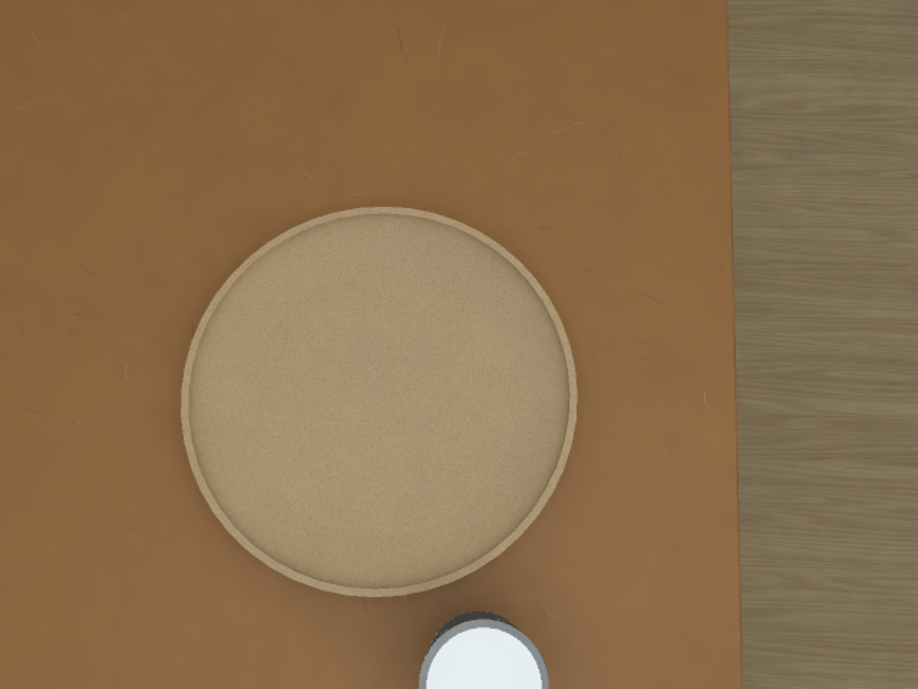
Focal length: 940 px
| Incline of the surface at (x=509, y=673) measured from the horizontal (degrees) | 0 |
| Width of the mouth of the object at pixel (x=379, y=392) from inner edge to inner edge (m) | 0.25 |
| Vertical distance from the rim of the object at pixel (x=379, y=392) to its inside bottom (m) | 0.02 |
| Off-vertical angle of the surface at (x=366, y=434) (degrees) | 90 |
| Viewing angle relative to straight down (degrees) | 14 |
